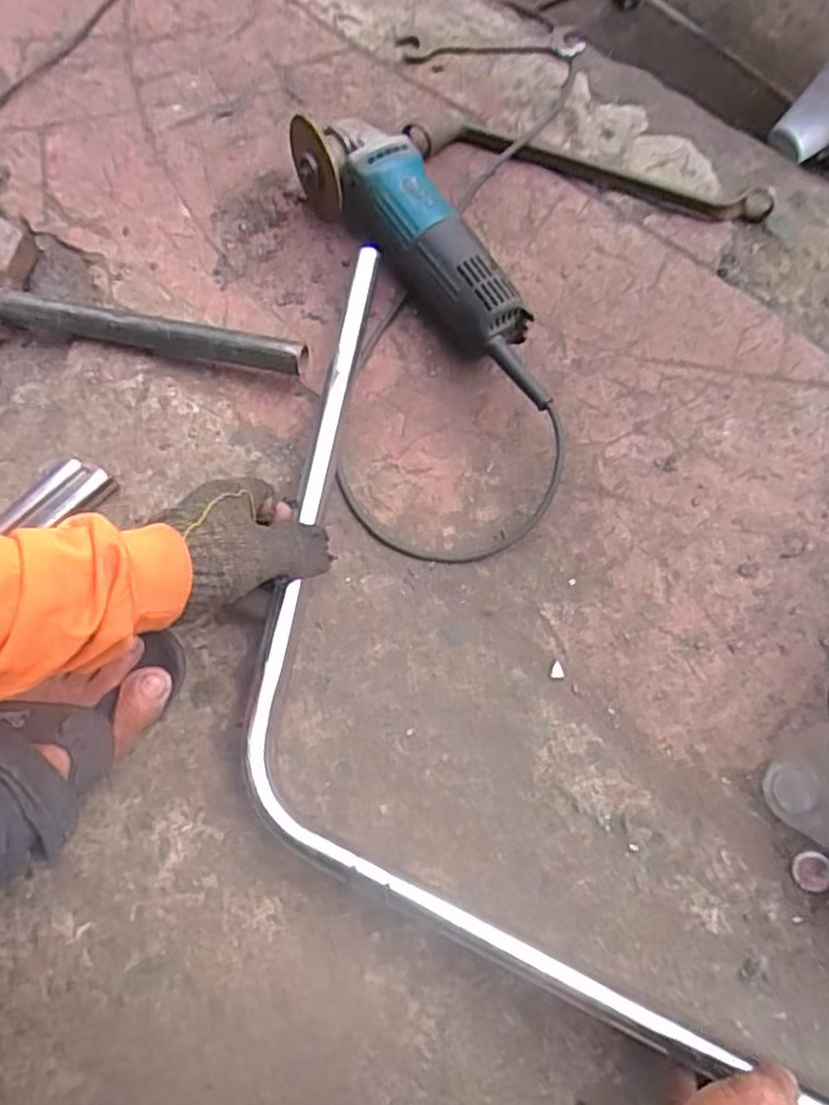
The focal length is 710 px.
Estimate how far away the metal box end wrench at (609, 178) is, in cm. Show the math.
Edge pixels: (400, 131), (772, 213)
True size across the view ≈ 32.6 cm
Size in the image = √((772 − 400)² + (213 − 131)²) = 381 px
Depth = focal length × true size / size in the image = 710 × 32.6 / 381 = 60.8 cm
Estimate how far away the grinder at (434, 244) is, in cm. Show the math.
Edge pixels: (290, 147), (549, 401)
True size across the view ≈ 29.8 cm
Size in the image = √((549 − 290)² + (401 − 147)²) = 363 px
Depth = focal length × true size / size in the image = 710 × 29.8 / 363 = 58.3 cm
